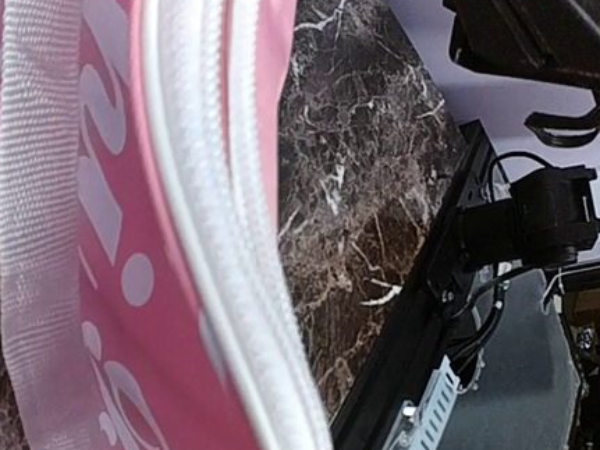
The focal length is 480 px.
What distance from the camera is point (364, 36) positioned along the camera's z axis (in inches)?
17.54

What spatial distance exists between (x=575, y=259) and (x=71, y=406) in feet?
1.300

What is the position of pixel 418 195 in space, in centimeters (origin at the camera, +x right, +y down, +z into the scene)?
(11.2, -2.8, 44.6)

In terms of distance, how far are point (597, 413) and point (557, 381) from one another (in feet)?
9.631

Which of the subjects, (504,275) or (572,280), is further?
(572,280)

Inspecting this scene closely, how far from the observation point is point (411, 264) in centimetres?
41.0

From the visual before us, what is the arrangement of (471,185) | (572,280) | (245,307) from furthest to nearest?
(572,280) → (471,185) → (245,307)

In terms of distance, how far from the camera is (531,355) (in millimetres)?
587

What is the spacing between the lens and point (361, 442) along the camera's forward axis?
0.317 metres

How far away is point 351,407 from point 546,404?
463 mm

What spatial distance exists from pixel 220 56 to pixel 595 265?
0.749 m

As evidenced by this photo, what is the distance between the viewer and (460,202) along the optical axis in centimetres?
49.3

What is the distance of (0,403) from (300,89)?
0.289 m

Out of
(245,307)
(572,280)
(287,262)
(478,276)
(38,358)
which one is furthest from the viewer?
(572,280)

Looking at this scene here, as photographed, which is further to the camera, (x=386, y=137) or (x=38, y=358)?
(x=386, y=137)

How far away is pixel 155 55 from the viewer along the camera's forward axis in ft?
0.177

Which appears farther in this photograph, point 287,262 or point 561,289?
point 561,289

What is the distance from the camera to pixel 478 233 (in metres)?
0.448

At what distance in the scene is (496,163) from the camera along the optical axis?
0.614 metres

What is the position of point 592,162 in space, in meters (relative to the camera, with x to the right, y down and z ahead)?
(0.396, -0.089, 0.564)

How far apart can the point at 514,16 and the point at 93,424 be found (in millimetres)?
202

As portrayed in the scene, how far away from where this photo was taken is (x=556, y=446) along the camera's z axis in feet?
2.053

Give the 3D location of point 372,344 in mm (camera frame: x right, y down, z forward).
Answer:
(55, 90, 350)
